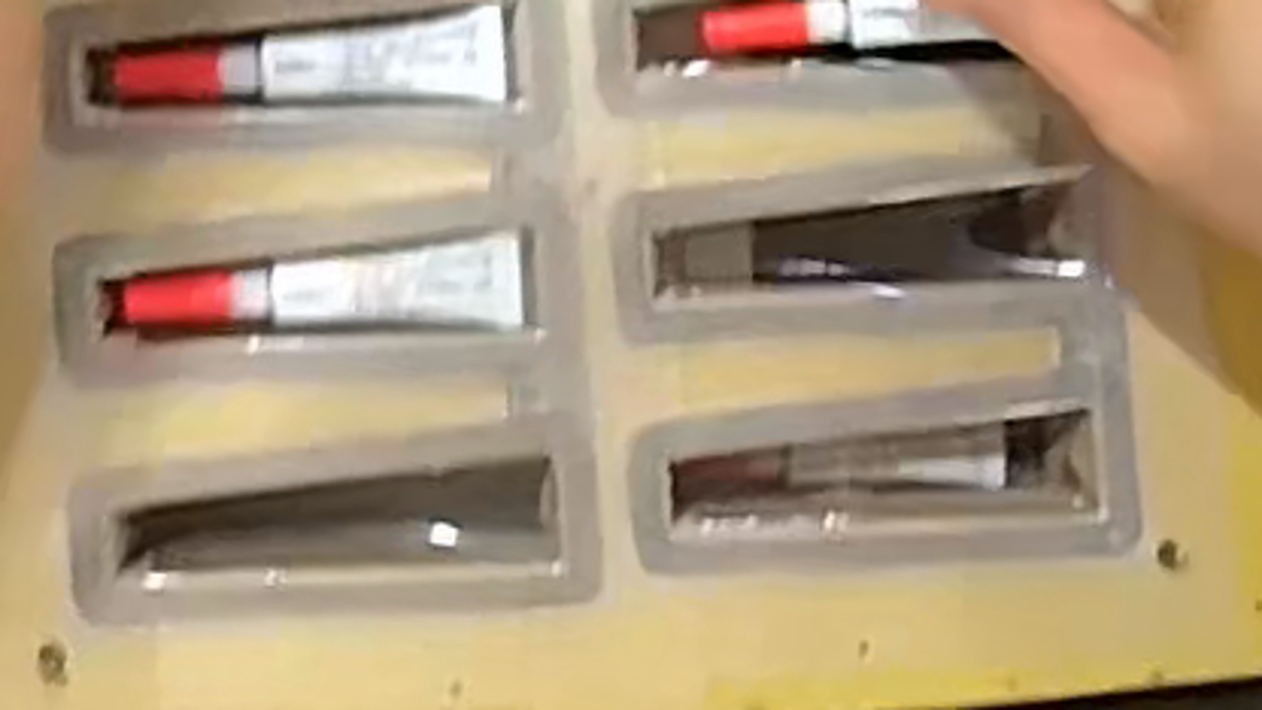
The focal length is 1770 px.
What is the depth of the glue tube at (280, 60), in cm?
38.1
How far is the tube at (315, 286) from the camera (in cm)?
37.9
